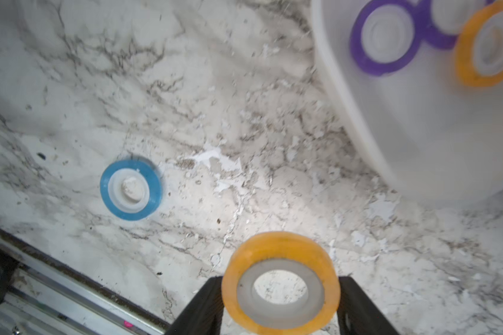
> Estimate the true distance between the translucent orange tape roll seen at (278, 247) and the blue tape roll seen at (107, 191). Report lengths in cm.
19.0 cm
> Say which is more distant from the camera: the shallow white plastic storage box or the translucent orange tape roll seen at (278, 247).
The shallow white plastic storage box
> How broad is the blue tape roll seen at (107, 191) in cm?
5.6 cm
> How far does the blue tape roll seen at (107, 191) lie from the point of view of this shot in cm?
18.5 cm
